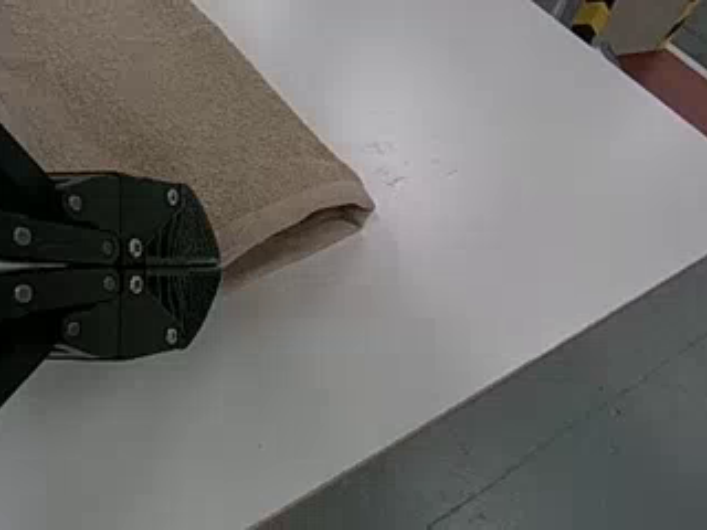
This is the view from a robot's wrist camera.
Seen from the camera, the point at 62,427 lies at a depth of nineteen centimetres.
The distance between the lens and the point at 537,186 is thirty-three centimetres.
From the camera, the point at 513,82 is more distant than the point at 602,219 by nine centimetres.
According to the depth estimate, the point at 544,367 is one hundred nineteen centimetres from the camera.
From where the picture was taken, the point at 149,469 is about nineteen centimetres away.
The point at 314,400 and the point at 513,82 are thirty-three centimetres apart.
